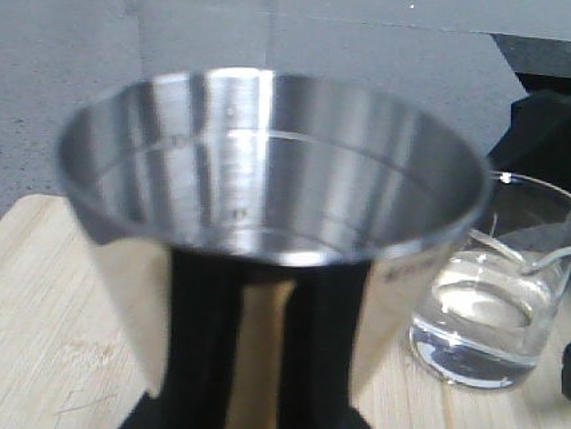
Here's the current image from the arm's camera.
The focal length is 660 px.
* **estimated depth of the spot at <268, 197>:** 9.6 centimeters
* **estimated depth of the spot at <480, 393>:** 22.6 centimeters
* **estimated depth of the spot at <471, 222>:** 6.8 centimeters
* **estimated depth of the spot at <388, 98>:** 8.8 centimeters
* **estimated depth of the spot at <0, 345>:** 22.3 centimeters
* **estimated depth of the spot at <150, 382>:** 8.0 centimeters
